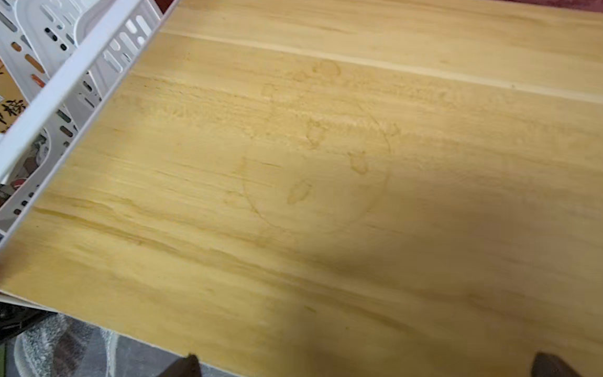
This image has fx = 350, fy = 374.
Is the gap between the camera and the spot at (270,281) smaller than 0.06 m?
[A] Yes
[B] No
[B]
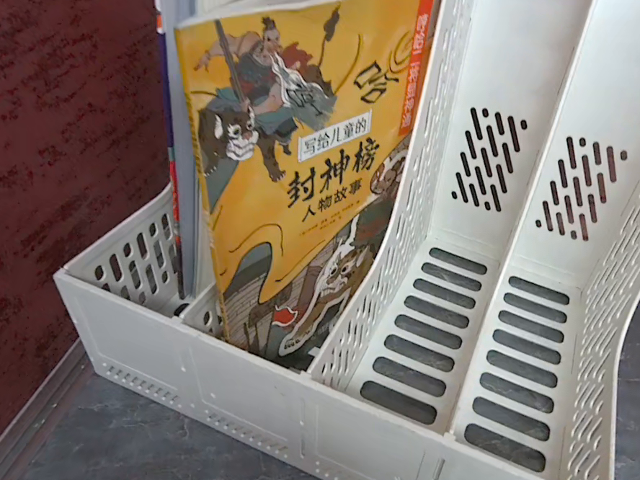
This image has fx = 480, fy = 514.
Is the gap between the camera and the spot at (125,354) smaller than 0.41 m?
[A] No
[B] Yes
[B]
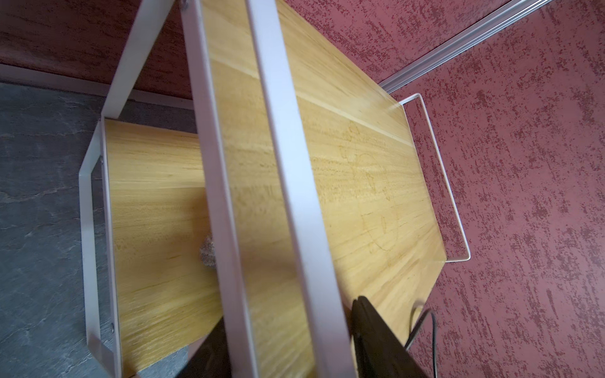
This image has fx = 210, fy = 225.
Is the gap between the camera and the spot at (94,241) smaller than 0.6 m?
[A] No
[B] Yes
[B]
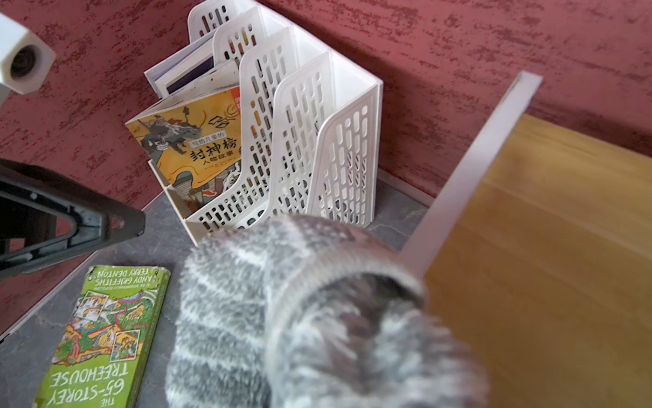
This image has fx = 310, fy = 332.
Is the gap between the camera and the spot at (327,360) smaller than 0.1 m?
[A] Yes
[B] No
[A]
